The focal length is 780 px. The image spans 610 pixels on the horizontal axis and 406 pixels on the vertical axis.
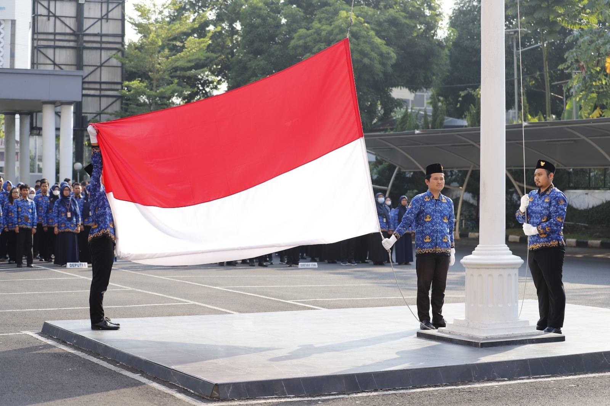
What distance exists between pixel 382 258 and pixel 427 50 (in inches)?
1094

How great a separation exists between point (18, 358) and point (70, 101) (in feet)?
82.5

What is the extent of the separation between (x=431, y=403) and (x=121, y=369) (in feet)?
9.66

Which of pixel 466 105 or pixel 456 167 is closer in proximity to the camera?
pixel 456 167

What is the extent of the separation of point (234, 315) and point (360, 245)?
41.7 feet

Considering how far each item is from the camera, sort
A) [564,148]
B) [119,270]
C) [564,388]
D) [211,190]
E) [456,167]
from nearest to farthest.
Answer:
[564,388], [211,190], [119,270], [564,148], [456,167]

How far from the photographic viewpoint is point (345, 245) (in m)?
22.4

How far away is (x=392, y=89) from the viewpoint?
4991 cm

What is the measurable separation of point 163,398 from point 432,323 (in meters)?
4.08

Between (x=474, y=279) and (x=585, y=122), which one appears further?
(x=585, y=122)

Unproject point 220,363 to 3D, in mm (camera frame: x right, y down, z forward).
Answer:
(-771, 1460, 7117)

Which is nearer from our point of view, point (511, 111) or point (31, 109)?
point (31, 109)

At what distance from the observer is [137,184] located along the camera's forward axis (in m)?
8.49

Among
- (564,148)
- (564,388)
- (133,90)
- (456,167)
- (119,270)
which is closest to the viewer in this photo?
(564,388)

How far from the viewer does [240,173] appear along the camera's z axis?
8297 millimetres

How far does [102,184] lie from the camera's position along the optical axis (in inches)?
352

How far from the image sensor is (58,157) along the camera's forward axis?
68812mm

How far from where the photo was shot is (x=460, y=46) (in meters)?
54.2

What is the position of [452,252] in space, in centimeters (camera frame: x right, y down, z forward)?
(177, 59, 940)

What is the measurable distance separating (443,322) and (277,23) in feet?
122

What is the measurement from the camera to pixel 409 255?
2236 cm

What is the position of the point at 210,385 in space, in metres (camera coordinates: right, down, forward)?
(-0.75, 1.45, 6.22)

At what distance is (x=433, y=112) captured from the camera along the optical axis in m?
43.0
